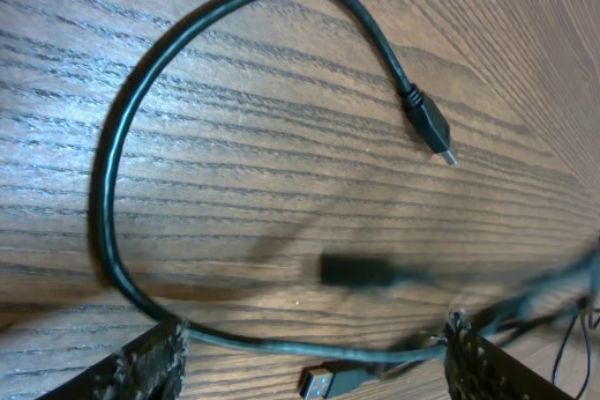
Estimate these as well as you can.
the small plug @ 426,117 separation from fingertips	12.0 cm
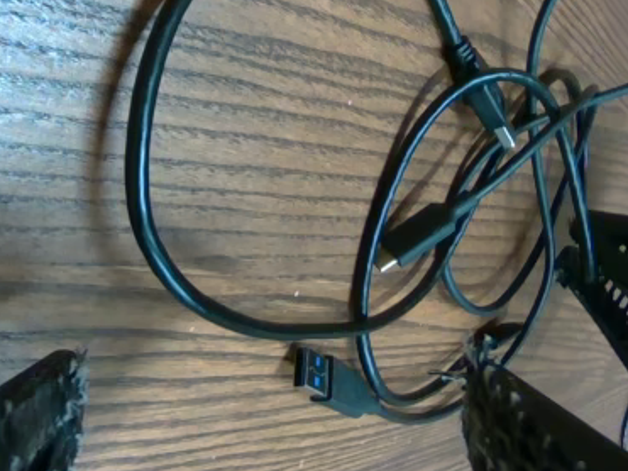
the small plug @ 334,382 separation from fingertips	9.0 cm
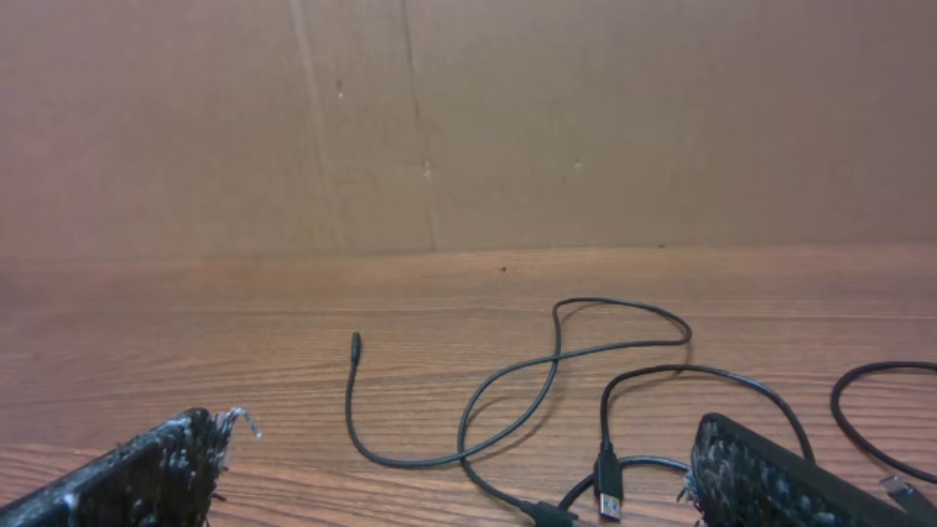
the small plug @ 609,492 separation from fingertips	22.9 cm
